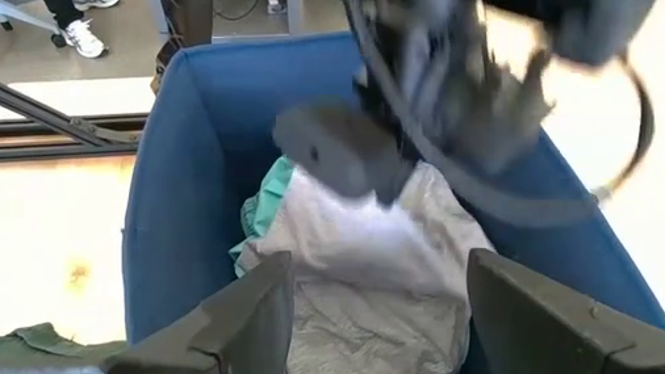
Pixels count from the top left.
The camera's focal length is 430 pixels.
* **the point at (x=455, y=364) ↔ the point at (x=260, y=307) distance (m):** 0.395
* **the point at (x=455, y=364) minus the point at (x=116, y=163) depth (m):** -0.239
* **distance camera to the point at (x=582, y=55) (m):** 0.191
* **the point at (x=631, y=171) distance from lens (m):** 0.632
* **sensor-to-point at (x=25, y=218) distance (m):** 0.580
